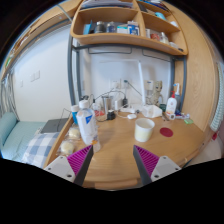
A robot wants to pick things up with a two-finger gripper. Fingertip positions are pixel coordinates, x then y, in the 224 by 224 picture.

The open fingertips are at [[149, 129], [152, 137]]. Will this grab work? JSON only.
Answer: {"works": true}

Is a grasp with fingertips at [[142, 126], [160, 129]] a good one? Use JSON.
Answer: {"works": false, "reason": "misses"}

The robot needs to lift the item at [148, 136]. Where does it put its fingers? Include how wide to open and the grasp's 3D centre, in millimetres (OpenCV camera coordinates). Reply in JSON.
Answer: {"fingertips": [[133, 130], [153, 133]], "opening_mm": 90, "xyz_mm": [133, 88, 352]}

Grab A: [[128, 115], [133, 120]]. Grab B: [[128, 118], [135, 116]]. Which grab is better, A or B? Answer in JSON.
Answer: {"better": "A", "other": "too_narrow"}

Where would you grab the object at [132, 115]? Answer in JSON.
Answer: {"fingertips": [[126, 118], [137, 116]]}

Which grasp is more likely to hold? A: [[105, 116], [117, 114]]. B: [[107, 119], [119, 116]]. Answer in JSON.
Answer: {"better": "A", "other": "misses"}

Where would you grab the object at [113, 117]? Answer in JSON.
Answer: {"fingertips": [[106, 116], [116, 114]]}

